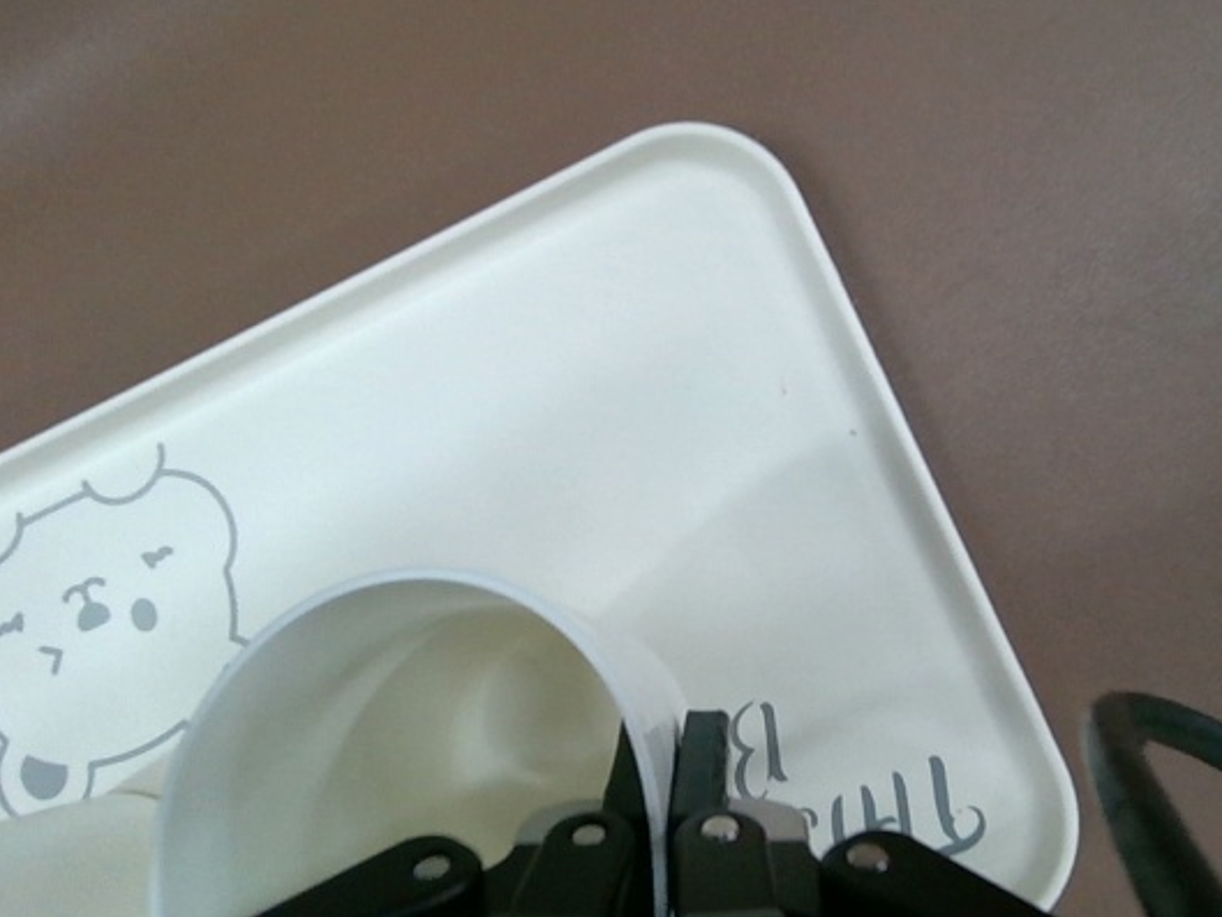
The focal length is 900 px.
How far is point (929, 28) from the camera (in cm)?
24.1
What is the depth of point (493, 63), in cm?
25.6
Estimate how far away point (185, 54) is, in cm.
26.9
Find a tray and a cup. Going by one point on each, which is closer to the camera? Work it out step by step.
Tray: at (606, 396), depth ≈ 24.4 cm
Cup: at (412, 705), depth ≈ 18.2 cm
Depths: 18.2 < 24.4
Closer to the camera: cup
